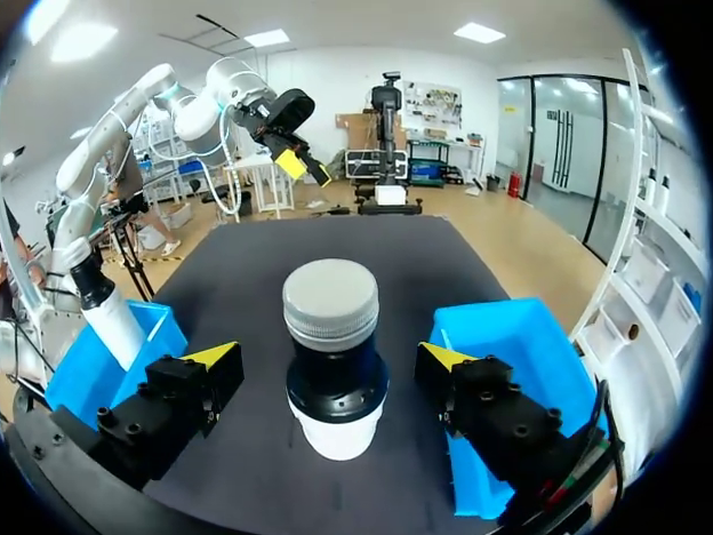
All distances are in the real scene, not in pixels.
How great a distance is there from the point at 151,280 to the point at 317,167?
212.1cm

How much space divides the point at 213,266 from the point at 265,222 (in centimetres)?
22.8

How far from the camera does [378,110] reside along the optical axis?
205.0cm

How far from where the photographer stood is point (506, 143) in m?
3.48

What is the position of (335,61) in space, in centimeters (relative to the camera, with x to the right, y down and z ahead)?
(-27.5, -337.9, 287.5)

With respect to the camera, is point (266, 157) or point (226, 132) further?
point (266, 157)

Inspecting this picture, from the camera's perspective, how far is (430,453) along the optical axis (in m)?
0.18

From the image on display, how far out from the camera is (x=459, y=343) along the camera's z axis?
285mm

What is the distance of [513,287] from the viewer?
1597 mm

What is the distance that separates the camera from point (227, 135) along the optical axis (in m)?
0.38

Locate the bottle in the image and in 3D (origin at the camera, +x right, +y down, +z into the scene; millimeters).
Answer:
(331, 353), at (-10, 35, 94)

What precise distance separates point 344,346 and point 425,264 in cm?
39.7

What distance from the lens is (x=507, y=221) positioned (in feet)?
8.48

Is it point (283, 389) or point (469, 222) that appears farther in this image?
point (469, 222)

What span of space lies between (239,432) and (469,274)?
0.45 metres

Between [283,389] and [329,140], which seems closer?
[283,389]

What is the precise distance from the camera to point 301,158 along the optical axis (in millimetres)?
390

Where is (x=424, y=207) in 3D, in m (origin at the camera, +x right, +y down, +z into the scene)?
(0.843, -0.733, 2.840)
